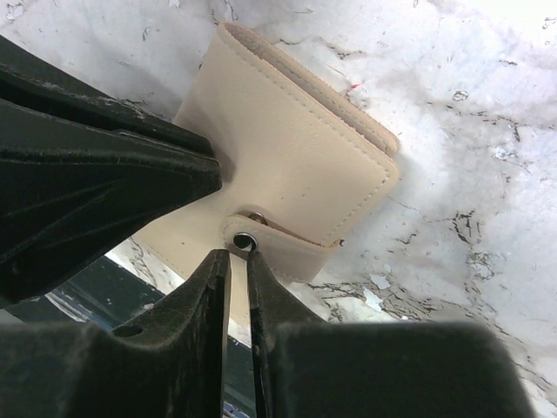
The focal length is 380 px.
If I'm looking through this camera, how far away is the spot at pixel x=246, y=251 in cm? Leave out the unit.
15.1

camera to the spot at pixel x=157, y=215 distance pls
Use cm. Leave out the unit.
13.2

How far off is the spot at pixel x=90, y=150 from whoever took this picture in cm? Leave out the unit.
9.4

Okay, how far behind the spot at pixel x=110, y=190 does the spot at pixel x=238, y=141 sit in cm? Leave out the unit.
2.6

